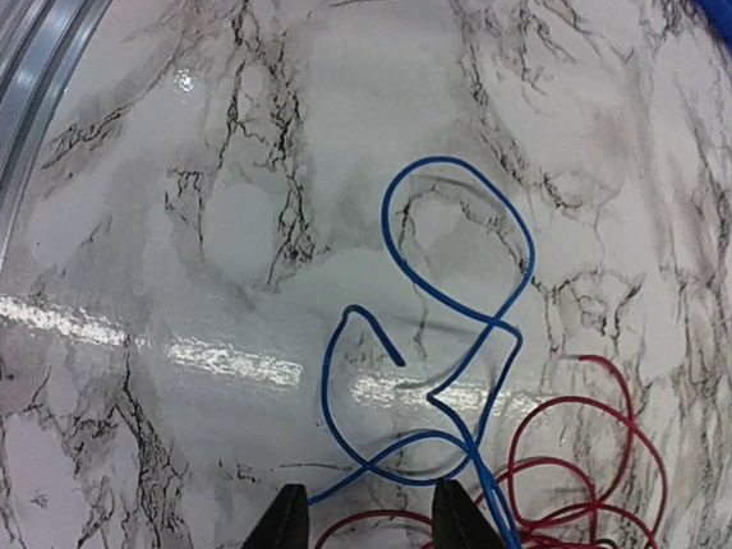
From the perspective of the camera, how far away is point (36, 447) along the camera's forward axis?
12.1cm

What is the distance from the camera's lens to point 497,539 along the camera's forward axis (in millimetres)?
66

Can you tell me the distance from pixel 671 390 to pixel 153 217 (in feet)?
0.69

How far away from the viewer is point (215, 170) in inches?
5.79

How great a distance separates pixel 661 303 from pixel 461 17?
151mm

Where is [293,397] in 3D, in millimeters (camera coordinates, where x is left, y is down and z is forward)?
(23, 39, 134)

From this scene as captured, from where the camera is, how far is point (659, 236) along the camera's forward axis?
0.16 m

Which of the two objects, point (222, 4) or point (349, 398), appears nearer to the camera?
point (349, 398)

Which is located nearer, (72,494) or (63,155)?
(72,494)

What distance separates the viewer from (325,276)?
0.14m

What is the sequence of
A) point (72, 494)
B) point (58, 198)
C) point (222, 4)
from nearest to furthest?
point (72, 494), point (58, 198), point (222, 4)

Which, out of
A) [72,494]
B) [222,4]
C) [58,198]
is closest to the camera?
[72,494]

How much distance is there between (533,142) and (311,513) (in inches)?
6.22

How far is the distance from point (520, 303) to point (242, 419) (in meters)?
0.10

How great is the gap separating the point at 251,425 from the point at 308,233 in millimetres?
66

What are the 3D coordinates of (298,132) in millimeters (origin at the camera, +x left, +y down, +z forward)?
(24, -51, 153)

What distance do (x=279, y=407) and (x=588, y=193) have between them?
14.1cm

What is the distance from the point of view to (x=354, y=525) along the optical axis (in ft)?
0.42

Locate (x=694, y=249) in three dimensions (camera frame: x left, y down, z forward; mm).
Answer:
(-148, -12, 160)

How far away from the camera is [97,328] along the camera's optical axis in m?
0.13

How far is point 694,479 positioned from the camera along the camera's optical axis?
0.14 meters

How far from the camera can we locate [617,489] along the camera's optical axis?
136 mm
